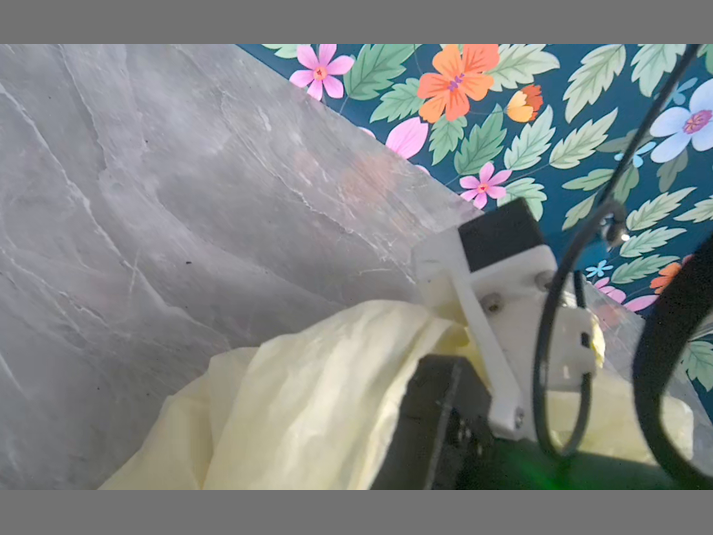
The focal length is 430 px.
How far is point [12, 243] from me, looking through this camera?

17.2 centimetres

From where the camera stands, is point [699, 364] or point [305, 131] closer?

Point [305, 131]

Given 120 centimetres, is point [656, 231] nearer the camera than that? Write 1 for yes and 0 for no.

1

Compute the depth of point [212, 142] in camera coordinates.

30.4 centimetres

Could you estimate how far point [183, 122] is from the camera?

29.5 centimetres

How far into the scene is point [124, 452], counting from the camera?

15.7 centimetres

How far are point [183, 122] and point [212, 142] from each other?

2.2 centimetres

